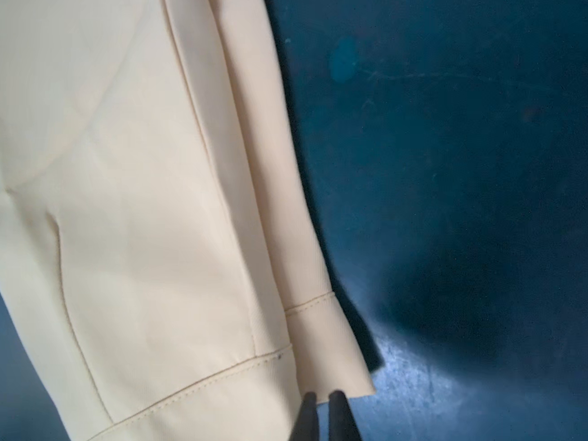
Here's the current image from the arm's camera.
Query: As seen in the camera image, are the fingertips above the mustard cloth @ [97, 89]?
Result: no
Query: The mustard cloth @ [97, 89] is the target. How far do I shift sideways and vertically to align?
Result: 10.8 cm left, 8.2 cm up
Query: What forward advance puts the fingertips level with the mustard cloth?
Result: 10.5 cm
